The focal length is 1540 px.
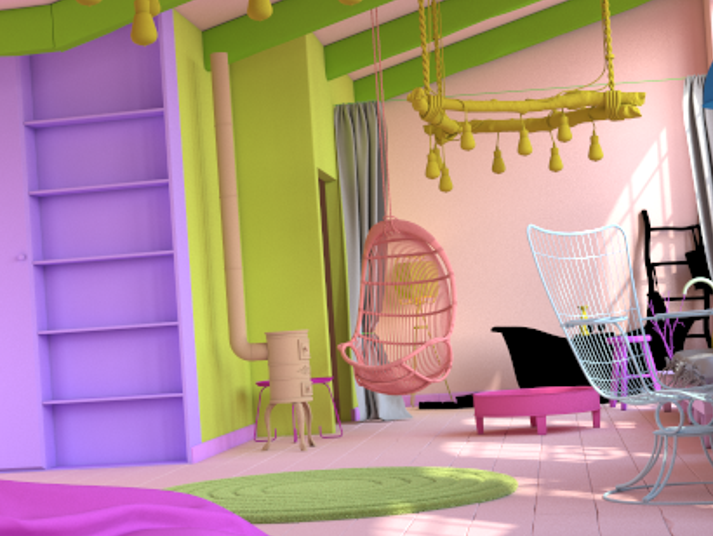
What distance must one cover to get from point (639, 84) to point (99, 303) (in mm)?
6801

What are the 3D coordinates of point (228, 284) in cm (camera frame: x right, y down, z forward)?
(-90, 12, 1079)

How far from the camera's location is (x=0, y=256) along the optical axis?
1020 cm

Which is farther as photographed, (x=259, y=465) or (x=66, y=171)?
(x=66, y=171)

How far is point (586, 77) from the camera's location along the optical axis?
1519cm

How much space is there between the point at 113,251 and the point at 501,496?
13.5ft

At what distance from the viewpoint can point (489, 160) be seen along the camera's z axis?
1529 cm

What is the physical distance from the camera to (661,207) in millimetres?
15075

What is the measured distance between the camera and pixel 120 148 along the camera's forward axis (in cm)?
1038

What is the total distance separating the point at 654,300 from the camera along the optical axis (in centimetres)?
1479

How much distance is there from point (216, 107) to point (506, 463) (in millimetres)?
3544

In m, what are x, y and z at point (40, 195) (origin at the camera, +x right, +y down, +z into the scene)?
(-2.15, -0.49, 10.37)

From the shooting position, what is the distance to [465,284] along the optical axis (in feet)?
50.1

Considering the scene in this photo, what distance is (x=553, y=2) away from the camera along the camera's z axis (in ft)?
49.0

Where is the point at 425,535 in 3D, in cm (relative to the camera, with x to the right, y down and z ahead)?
(26, 104, 605)

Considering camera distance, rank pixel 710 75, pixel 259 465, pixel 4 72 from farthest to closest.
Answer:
pixel 4 72
pixel 259 465
pixel 710 75

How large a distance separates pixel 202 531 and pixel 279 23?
811 cm

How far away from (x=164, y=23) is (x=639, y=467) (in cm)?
431

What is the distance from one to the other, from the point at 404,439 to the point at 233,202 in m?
2.07

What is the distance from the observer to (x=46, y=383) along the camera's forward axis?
1028 cm

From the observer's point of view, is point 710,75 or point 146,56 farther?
point 146,56

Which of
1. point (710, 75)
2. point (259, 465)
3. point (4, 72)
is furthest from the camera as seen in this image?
point (4, 72)

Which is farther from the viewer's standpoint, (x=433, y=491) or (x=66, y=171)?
(x=66, y=171)
